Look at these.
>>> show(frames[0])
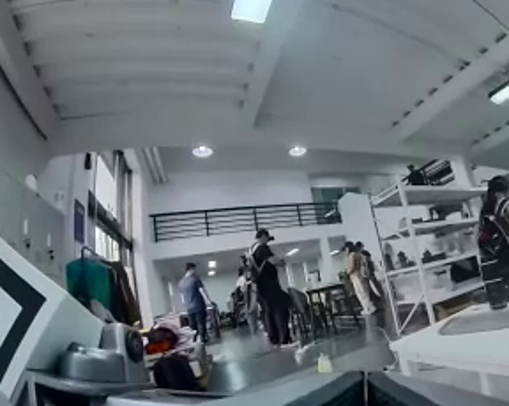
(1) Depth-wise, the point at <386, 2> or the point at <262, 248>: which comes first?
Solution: point at <386, 2>
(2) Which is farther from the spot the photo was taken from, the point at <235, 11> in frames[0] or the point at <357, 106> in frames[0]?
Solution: point at <357, 106> in frames[0]
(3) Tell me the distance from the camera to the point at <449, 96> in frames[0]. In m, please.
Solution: 2.29
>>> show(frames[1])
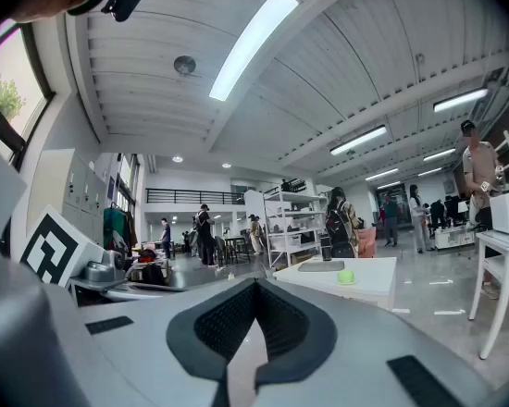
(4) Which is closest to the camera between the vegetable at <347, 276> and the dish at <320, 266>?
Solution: vegetable
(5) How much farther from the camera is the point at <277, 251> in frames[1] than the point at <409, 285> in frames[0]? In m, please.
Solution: 0.51
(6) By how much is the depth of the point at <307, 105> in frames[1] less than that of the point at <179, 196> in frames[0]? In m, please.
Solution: 5.53
